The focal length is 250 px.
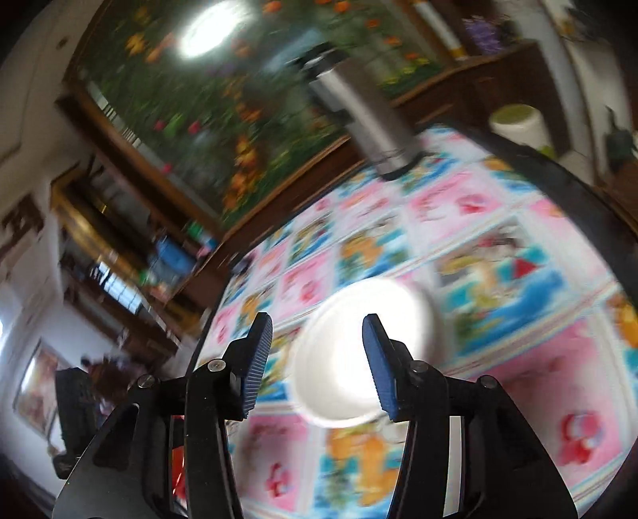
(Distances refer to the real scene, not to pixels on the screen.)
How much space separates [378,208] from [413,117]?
0.952m

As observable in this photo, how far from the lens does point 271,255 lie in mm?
665

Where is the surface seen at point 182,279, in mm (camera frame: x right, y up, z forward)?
(-1095, -149, 1809)

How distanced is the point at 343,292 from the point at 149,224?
7.759ft

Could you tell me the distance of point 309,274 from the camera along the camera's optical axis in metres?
0.457

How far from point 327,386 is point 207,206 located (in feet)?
5.326

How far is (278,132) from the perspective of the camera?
123.3cm

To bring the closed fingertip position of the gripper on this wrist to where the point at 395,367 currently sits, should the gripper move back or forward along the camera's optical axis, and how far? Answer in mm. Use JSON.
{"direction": "back", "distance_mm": 51}

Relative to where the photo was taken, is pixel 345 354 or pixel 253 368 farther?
pixel 345 354

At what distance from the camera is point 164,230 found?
69.34 inches

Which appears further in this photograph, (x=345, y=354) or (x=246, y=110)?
(x=246, y=110)

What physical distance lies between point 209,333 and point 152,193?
4.774 feet

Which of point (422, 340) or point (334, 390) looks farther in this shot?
point (334, 390)

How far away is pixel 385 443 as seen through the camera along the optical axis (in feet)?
0.550

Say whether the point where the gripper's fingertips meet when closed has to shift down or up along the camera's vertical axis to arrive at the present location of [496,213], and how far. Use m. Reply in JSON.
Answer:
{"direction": "up", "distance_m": 0.095}

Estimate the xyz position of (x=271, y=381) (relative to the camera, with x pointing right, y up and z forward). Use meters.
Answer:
(-0.065, -0.178, 0.328)

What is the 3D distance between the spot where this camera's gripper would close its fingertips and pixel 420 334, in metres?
0.095

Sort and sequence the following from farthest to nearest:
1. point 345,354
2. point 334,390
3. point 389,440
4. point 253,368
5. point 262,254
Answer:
point 262,254 > point 345,354 > point 334,390 > point 389,440 > point 253,368

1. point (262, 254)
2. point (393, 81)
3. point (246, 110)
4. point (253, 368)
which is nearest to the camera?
point (253, 368)

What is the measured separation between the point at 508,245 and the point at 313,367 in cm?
25.0

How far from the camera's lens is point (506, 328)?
0.160 metres

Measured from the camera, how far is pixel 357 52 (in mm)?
922

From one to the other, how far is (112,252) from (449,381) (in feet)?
8.467

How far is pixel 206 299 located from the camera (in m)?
1.825

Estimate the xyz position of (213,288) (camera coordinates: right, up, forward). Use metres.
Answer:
(-0.766, -0.208, 1.727)

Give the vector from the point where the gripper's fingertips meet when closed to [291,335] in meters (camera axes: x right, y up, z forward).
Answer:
(-0.039, -0.079, 0.241)

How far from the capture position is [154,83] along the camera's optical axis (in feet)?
3.145
